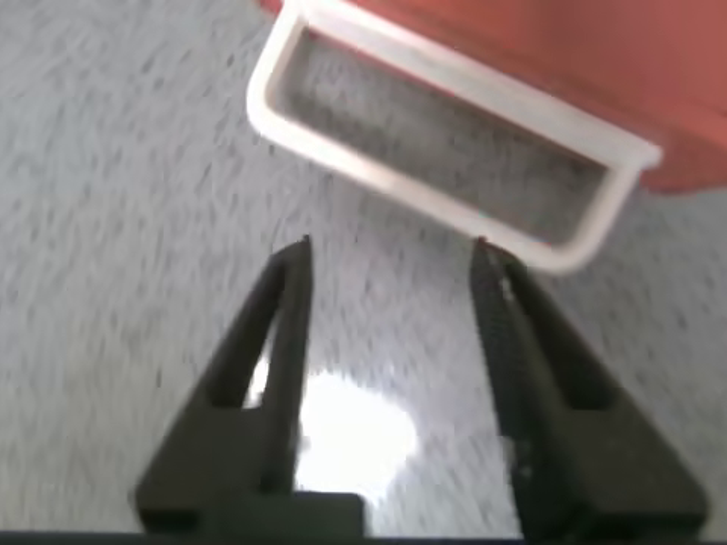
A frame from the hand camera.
the drawer @ (600, 61) depth estimate = 15.0 cm
the handle @ (402, 179) depth estimate = 19.1 cm
pixel (5, 130) depth estimate = 25.0 cm
pixel (124, 118) depth estimate = 24.4 cm
pixel (627, 439) depth estimate = 6.4 cm
pixel (184, 288) depth estimate = 24.6 cm
pixel (8, 347) camera depth = 25.6 cm
camera-to-pixel (132, 515) distance = 25.5 cm
